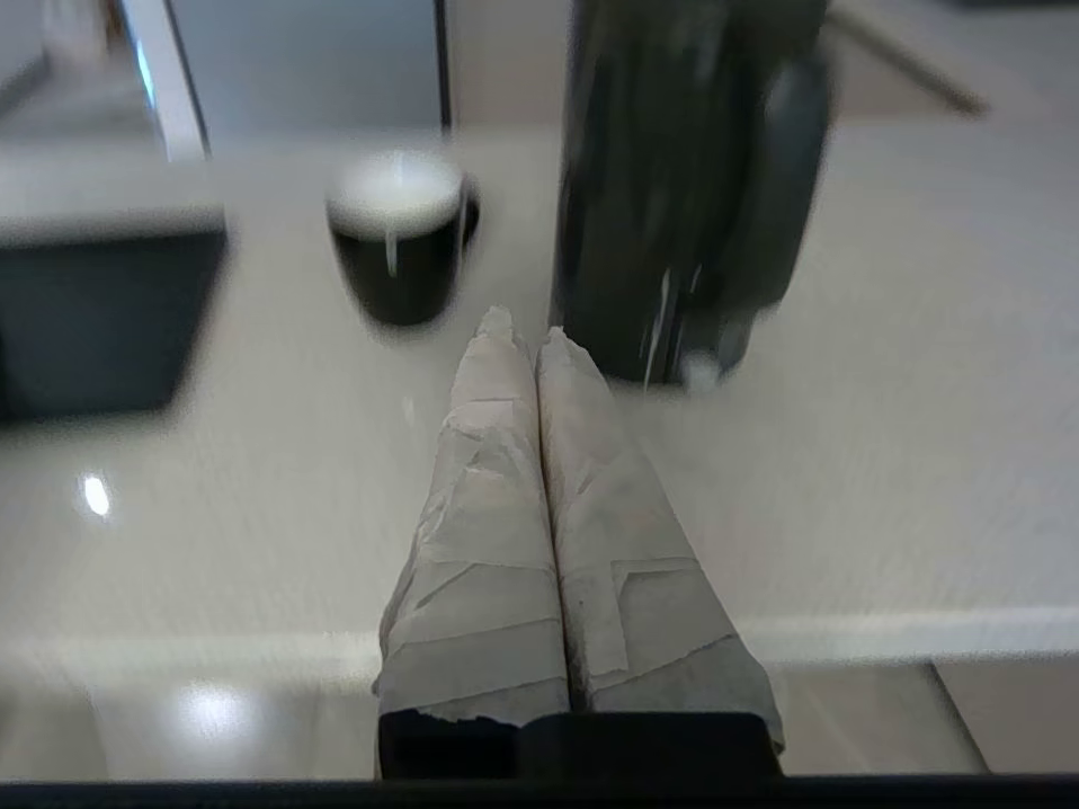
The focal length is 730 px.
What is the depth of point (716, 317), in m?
0.410
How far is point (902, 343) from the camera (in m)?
0.475
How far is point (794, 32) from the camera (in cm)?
31.0
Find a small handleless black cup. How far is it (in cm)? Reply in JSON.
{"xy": [402, 236], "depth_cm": 42.1}
